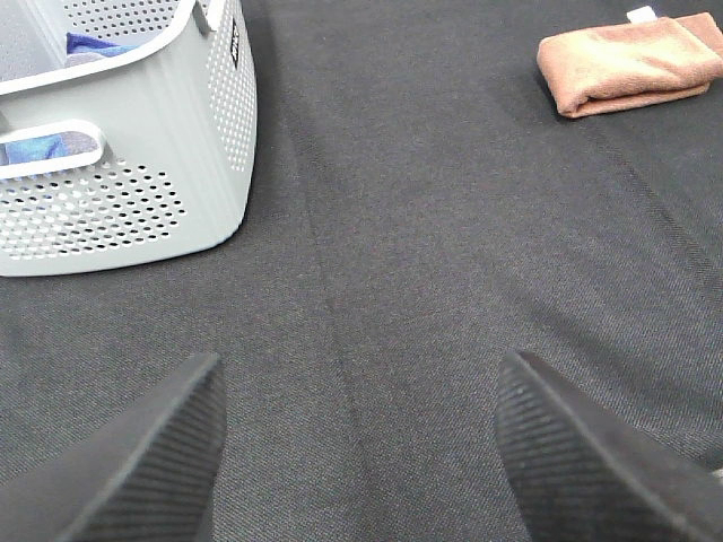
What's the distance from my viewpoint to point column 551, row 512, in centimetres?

Somewhere near 9.4 cm.

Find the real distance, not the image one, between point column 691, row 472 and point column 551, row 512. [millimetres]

I get 27 mm.

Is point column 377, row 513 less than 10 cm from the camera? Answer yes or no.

no

